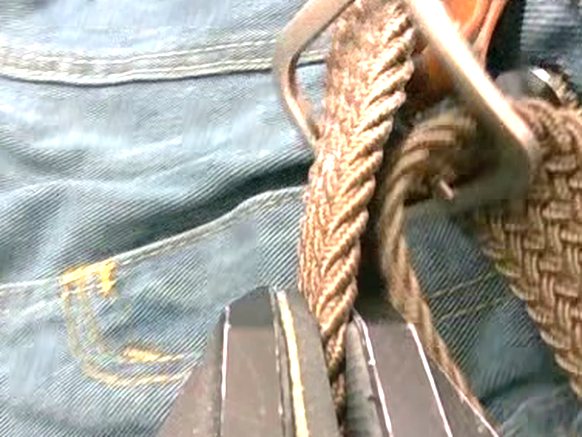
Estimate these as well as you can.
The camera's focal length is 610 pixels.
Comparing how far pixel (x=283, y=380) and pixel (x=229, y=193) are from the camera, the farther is pixel (x=229, y=193).
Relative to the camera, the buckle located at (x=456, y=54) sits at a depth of 7.7 cm.
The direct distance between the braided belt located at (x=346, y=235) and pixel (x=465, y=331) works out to 5.0 cm.
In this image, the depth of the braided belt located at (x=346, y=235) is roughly 7.7 cm.
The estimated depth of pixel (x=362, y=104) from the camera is 8.2 cm.
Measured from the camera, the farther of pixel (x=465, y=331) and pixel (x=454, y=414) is pixel (x=465, y=331).
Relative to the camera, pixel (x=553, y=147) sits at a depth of 8.4 cm.
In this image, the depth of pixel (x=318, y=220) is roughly 8.2 cm.
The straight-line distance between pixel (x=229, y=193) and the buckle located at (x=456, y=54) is 8.7 cm.
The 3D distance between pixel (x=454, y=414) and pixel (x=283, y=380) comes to 1.8 cm.
